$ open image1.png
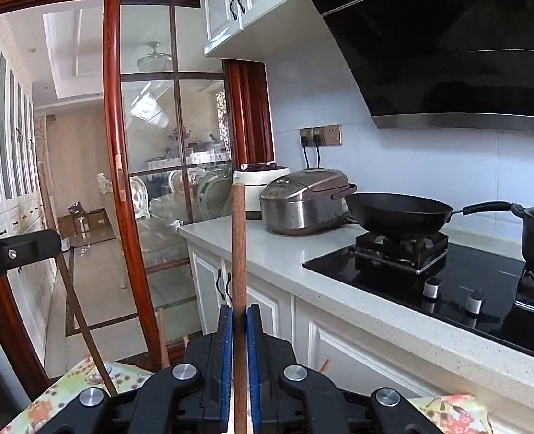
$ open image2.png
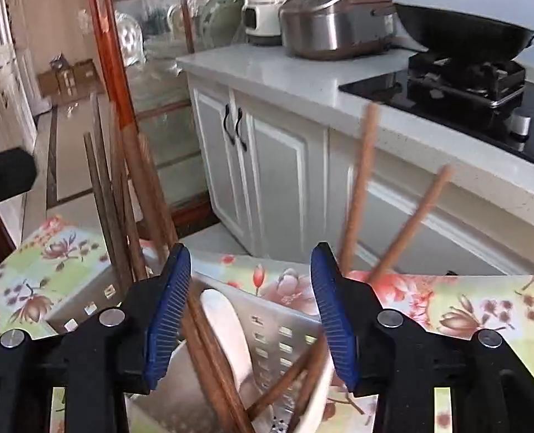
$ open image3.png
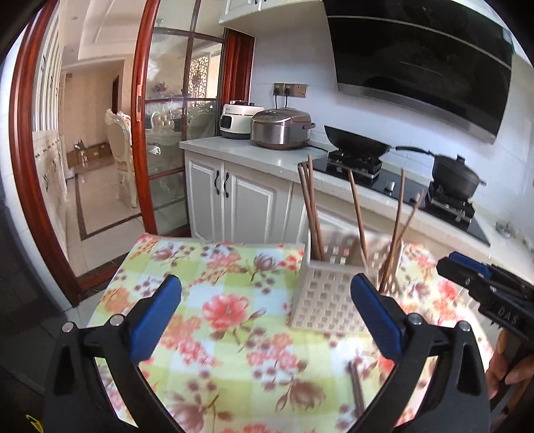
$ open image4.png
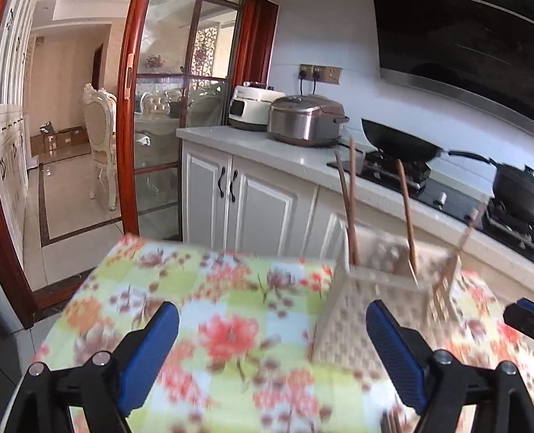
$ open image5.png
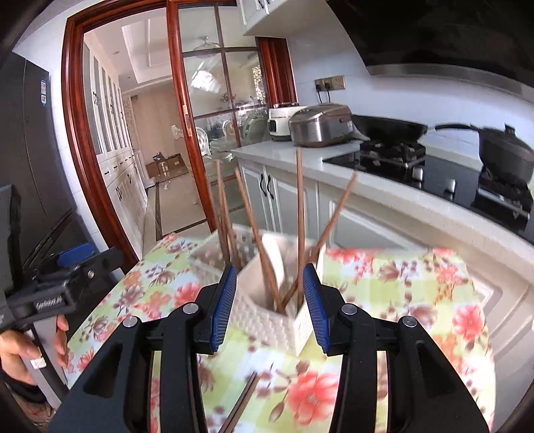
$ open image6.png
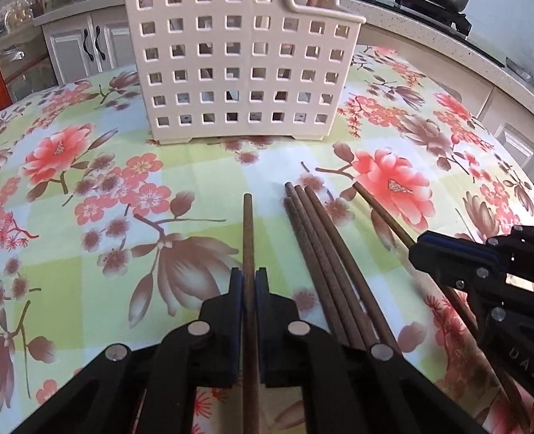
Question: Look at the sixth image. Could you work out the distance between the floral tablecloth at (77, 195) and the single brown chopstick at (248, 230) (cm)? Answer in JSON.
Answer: {"result_cm": 12.8}

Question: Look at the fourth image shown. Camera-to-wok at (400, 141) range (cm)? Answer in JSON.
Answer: {"result_cm": 69.7}

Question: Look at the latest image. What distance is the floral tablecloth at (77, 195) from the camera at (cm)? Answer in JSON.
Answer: {"result_cm": 15.8}

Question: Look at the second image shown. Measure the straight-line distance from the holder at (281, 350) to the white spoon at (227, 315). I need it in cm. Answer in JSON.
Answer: {"result_cm": 3.9}

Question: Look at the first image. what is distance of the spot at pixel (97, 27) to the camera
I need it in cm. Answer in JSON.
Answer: {"result_cm": 229.4}

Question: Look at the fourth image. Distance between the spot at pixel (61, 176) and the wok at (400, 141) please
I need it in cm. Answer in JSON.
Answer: {"result_cm": 375.1}

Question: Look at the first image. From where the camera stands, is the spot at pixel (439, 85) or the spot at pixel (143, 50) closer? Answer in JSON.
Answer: {"result": "spot at pixel (439, 85)"}

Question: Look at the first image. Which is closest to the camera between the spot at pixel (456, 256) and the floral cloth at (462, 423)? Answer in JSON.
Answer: {"result": "floral cloth at (462, 423)"}

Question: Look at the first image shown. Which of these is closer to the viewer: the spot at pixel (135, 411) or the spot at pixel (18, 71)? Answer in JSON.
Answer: {"result": "spot at pixel (135, 411)"}

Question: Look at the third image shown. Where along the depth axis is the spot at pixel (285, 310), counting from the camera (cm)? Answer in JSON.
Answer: {"result_cm": 31.8}

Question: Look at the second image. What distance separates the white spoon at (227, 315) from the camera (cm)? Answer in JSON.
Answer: {"result_cm": 18.1}

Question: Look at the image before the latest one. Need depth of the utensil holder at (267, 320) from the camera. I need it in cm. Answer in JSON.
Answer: {"result_cm": 21.3}

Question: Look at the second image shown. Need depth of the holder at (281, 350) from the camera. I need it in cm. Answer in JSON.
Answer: {"result_cm": 18.9}

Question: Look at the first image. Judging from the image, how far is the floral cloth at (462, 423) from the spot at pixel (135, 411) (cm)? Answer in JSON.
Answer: {"result_cm": 50.3}

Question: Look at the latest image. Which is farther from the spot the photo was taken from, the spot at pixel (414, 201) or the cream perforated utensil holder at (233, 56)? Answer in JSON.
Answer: {"result": "spot at pixel (414, 201)"}

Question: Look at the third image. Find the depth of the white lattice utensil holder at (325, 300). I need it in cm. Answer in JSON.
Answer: {"result_cm": 23.6}

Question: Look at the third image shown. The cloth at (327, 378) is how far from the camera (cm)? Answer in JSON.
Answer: {"result_cm": 21.1}

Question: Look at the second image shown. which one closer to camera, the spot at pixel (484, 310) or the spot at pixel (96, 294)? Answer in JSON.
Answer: {"result": "spot at pixel (96, 294)"}

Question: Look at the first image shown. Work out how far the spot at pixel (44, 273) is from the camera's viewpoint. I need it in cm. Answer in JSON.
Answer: {"result_cm": 223.5}

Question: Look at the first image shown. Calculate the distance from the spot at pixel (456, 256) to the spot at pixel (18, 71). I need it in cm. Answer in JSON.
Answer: {"result_cm": 330.0}

